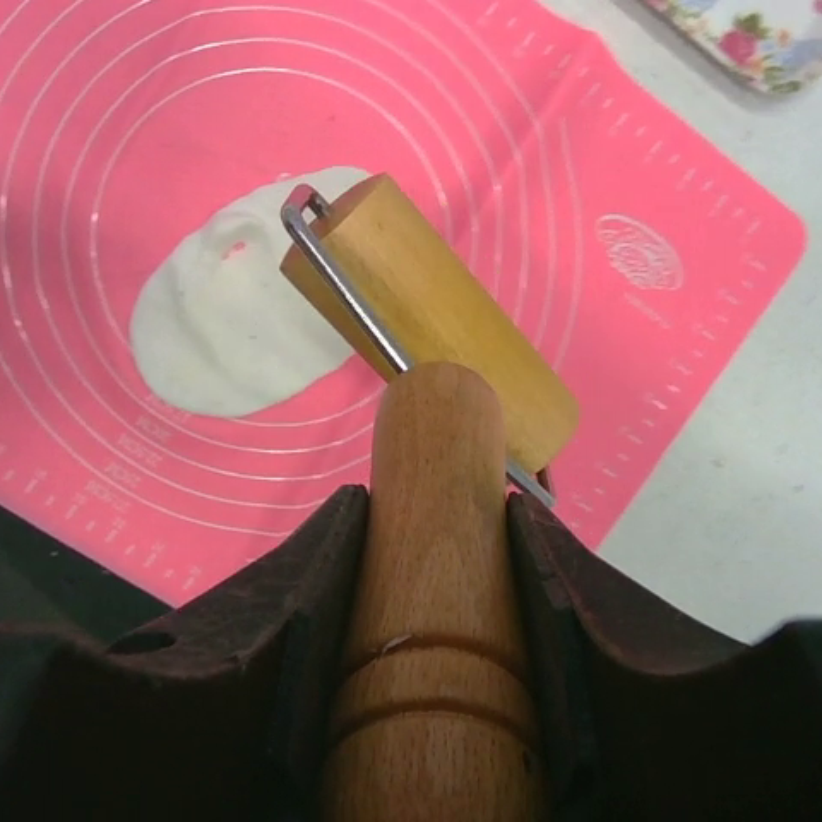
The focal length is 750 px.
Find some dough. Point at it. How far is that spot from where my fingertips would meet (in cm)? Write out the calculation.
Where the fingertips would meet: at (435, 501), depth: about 14.9 cm
Dough: at (235, 346), depth: about 31.1 cm
Forward = object depth - fingertip depth = 31.1 - 14.9 = 16.2 cm
Right of the fingertips: about -8.7 cm
Down from the fingertips: about -4.5 cm
Distance = sqrt(forward^2 + right^2 + down^2) = sqrt(16.2^2 + (-8.7)^2 + (-4.5)^2) = 18.9 cm
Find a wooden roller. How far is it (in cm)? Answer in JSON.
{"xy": [437, 312], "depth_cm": 20.5}
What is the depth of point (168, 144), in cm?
29.9
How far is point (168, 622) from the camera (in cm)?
8.0
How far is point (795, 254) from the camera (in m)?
0.339
